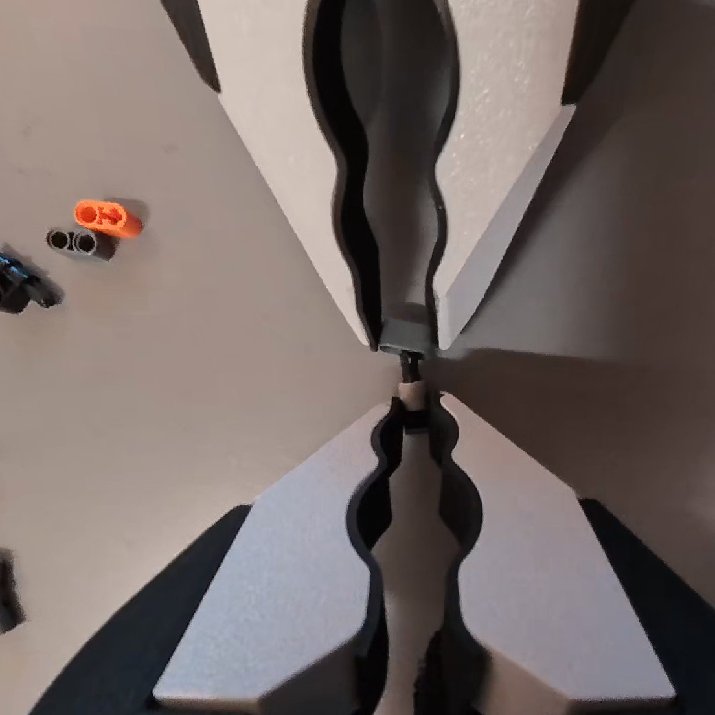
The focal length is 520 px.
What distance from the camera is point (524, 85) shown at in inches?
3.84

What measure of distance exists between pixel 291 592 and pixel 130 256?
13.3cm

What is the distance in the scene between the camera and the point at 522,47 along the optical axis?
0.311 feet

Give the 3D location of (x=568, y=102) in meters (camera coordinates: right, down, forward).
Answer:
(0.038, -0.043, 0.098)

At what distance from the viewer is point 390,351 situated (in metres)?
0.152

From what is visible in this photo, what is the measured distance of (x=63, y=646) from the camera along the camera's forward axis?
0.549ft

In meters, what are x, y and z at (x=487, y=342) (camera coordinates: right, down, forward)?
(0.040, -0.003, 0.156)

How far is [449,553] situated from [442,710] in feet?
0.165

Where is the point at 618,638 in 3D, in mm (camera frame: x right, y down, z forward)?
(35, 38, 60)

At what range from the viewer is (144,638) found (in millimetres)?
68

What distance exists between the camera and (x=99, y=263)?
0.583ft

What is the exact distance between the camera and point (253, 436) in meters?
0.164

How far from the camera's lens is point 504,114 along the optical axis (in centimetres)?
10.1

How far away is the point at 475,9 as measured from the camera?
0.309 ft
